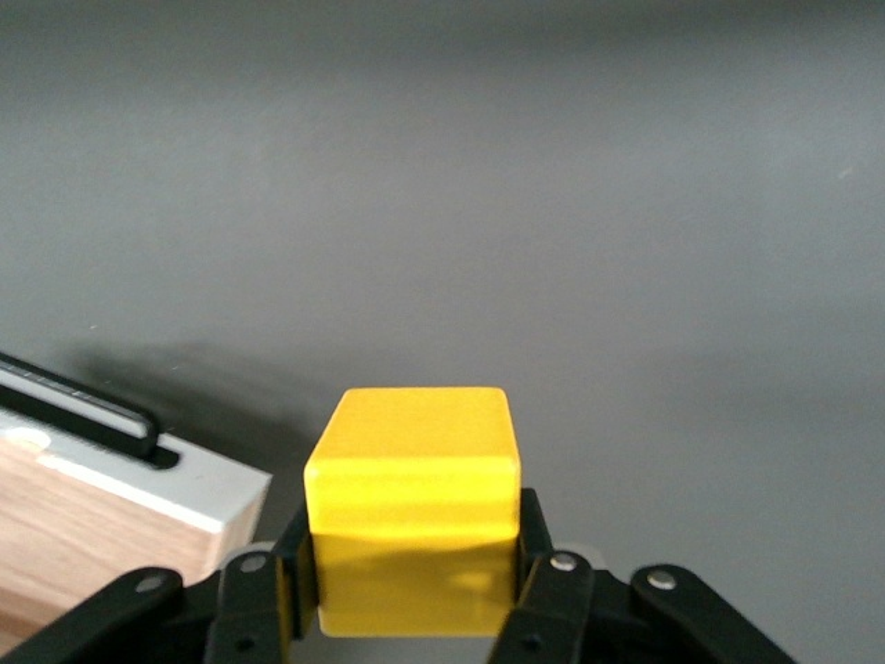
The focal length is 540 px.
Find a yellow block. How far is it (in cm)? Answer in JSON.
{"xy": [412, 469], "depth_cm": 12.7}
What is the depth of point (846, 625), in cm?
53.4
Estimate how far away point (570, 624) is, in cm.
8.9
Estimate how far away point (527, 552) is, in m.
0.123
